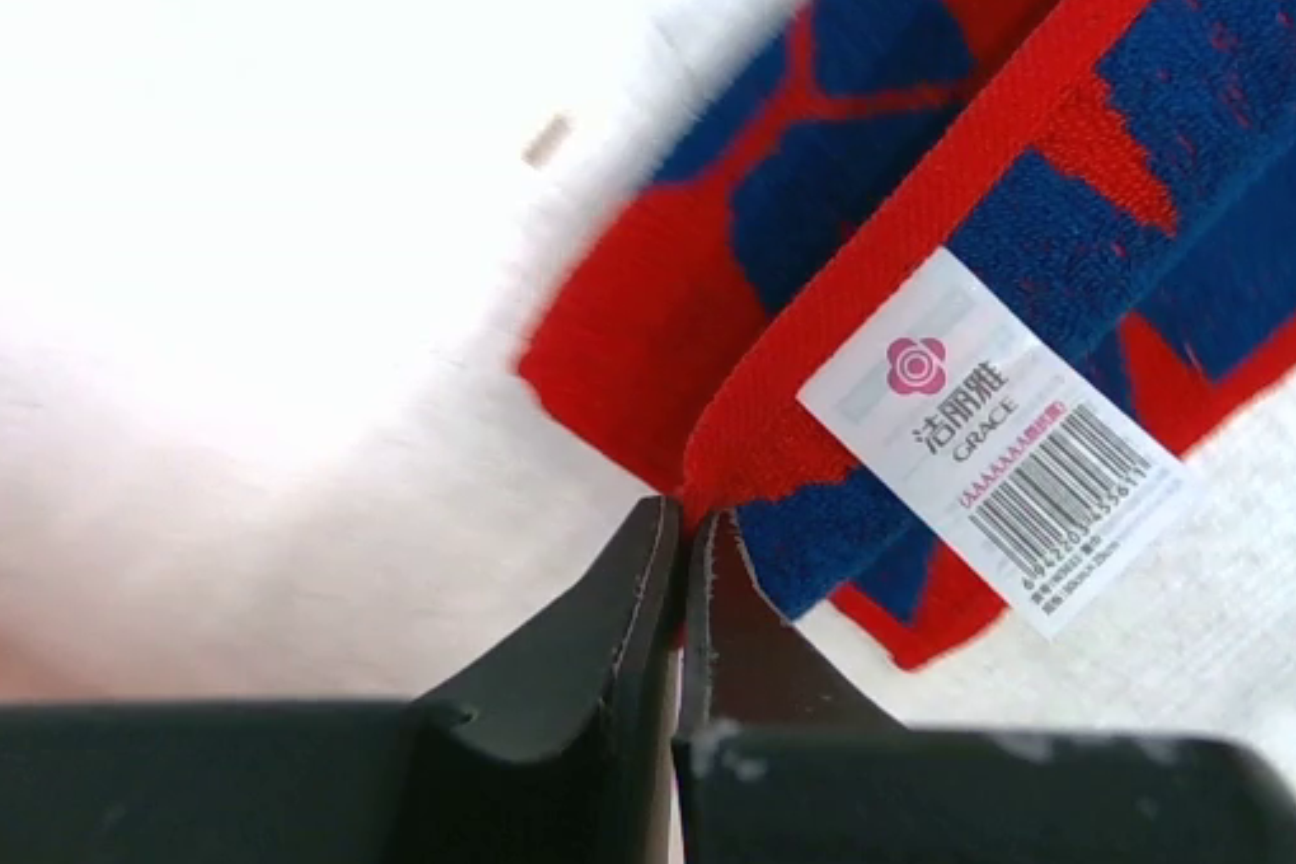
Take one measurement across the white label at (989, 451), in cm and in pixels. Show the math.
Real size: about 3.1 cm
Edges: (925, 519), (1069, 369)
Size in pixels = sqrt((1069 - 925)^2 + (519 - 369)^2) = 208 px
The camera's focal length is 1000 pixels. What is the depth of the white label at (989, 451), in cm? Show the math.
Depth = focal length * real size / size in pixels = 1000 * 3.1 / 208 = 14.9 cm
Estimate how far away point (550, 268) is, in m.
0.186
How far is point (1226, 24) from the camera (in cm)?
14.9
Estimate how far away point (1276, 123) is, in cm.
15.5
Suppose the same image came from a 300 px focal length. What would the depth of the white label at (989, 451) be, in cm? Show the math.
Depth = focal length * real size / size in pixels = 300 * 3.1 / 208 = 4.5 cm
